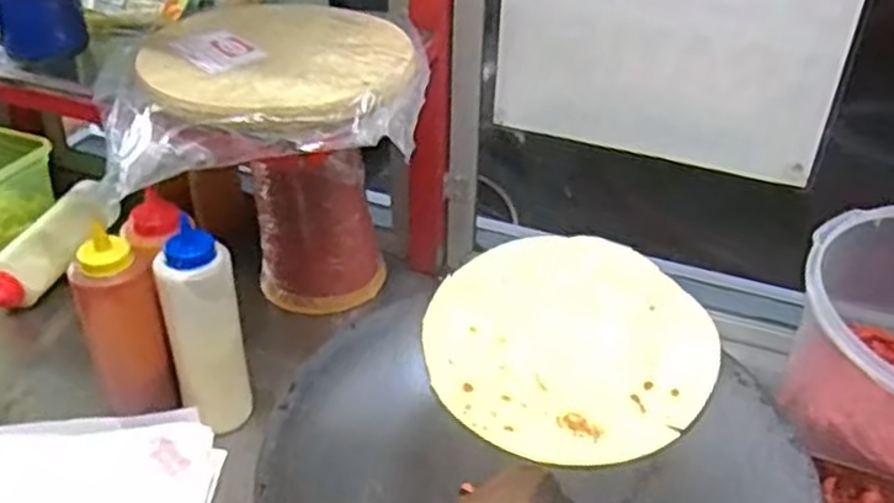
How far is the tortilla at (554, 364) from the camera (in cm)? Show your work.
Opposite edges: (422, 349), (720, 349)
Physical size: about 21.7 cm
Size in the image = 720 - 422 = 298 px
Focal length: about 850 px
Depth = focal length * physical size / size in the image = 850 * 21.7 / 298 = 61.9 cm
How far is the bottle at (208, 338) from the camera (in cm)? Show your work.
Opposite edges: (183, 216), (227, 433)
Physical size: about 18.5 cm
Size in the image = sqrt((227 - 183)^2 + (433 - 216)^2) = 221 px
Depth = focal length * physical size / size in the image = 850 * 18.5 / 221 = 71.2 cm
